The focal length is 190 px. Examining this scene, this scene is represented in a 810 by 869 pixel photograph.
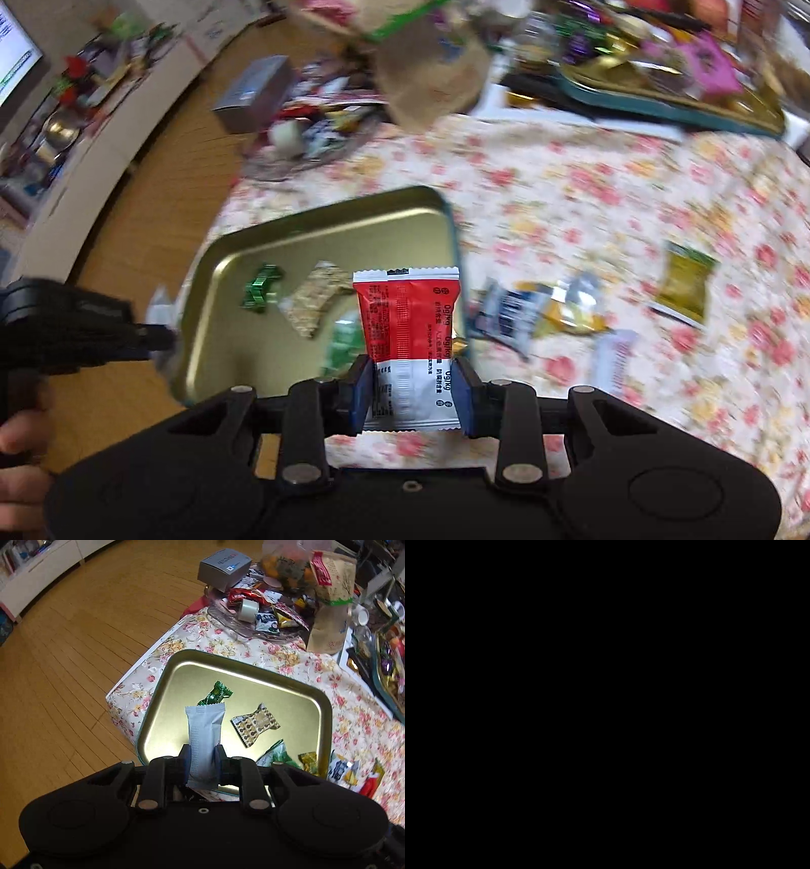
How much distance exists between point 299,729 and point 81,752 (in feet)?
2.218

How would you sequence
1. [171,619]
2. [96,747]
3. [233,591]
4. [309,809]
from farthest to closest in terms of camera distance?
[171,619], [96,747], [233,591], [309,809]

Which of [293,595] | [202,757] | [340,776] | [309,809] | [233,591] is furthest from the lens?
[293,595]

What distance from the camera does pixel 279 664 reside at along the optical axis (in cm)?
35.0

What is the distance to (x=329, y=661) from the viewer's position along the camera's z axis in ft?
1.142

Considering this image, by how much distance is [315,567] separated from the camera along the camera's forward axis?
23.3 cm

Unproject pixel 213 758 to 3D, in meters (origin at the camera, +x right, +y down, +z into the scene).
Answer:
(0.007, 0.041, 0.143)

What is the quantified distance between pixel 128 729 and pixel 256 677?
25.1 cm

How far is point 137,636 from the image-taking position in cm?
73.3

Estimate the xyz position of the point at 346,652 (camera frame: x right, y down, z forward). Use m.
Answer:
(0.359, -0.133, 0.365)

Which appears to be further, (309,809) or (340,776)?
(340,776)

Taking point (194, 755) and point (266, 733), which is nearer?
point (194, 755)

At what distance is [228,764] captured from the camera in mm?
106

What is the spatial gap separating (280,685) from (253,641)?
9.9cm

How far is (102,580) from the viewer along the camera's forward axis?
0.896 meters

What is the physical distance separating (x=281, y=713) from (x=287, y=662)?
0.108 m

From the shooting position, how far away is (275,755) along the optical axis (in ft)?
0.876

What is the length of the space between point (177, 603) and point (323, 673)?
0.739m

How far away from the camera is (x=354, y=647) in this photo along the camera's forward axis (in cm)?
35.3

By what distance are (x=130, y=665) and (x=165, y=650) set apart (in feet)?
1.338

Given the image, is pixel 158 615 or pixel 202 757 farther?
pixel 158 615

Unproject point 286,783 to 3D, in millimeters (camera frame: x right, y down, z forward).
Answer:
(36, 34, 72)

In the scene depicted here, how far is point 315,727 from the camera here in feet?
1.023
